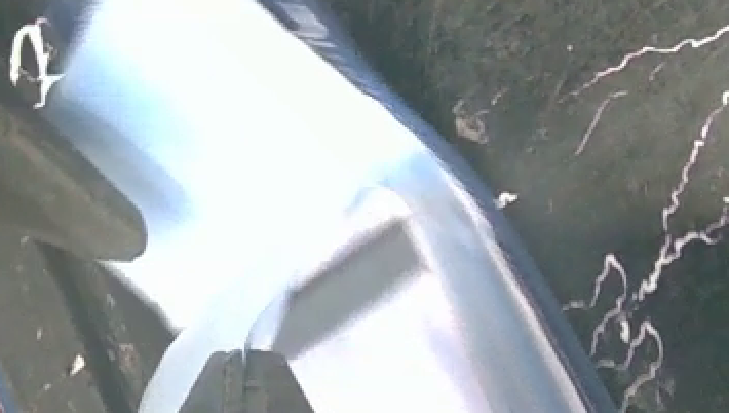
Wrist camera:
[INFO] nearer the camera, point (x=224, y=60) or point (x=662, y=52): point (x=662, y=52)
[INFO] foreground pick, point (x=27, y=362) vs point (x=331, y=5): point (x=331, y=5)
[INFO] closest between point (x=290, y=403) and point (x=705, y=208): point (x=290, y=403)
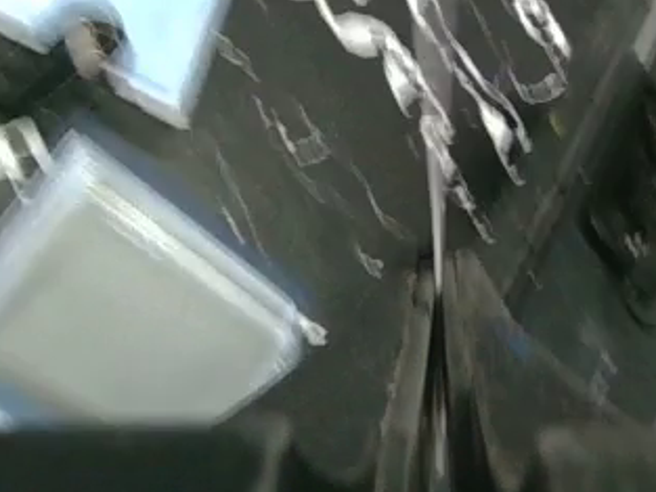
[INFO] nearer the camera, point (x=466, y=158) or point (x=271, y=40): point (x=271, y=40)
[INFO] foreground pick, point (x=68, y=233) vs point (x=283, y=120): point (x=68, y=233)
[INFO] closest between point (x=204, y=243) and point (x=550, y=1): point (x=204, y=243)
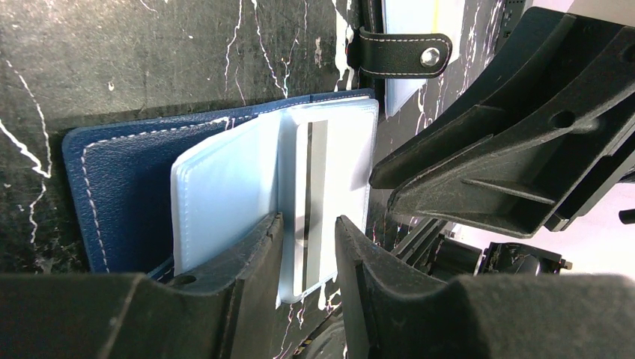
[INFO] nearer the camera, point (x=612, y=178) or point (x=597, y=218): point (x=612, y=178)
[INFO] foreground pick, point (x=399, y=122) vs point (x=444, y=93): point (x=399, y=122)
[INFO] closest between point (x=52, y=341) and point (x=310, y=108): point (x=52, y=341)
